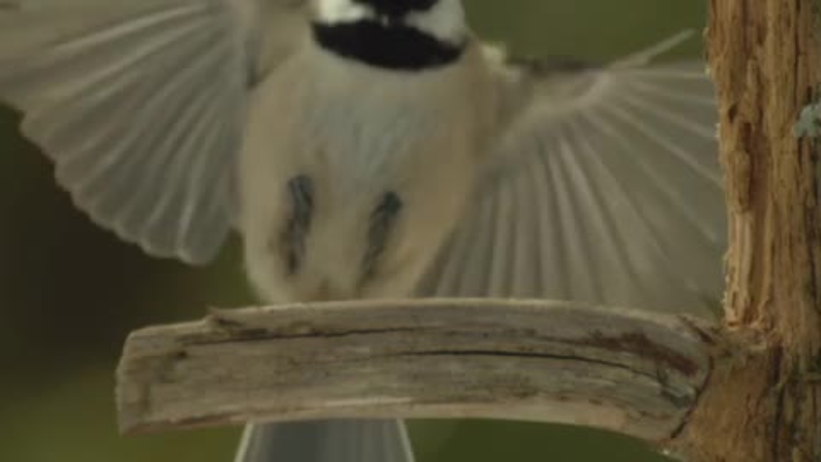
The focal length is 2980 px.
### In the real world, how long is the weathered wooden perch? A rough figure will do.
4 inches

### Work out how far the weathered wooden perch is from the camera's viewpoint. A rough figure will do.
21 inches

